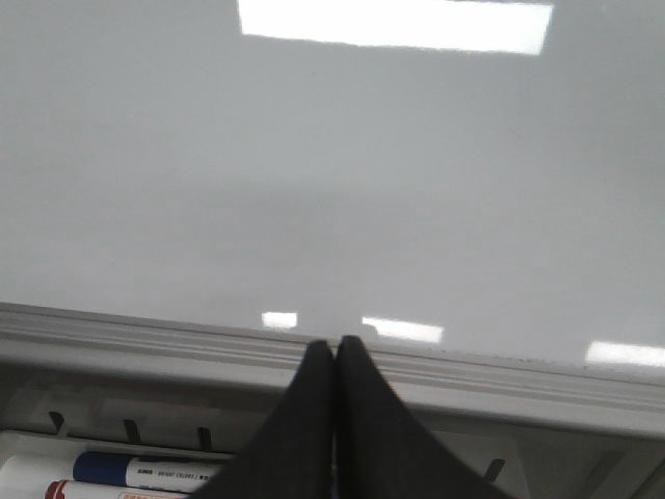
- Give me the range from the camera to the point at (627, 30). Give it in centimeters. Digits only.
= 18.8
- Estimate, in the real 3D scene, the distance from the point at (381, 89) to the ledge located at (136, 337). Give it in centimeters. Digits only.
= 12.2
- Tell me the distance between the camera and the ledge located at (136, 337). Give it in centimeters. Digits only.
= 16.7
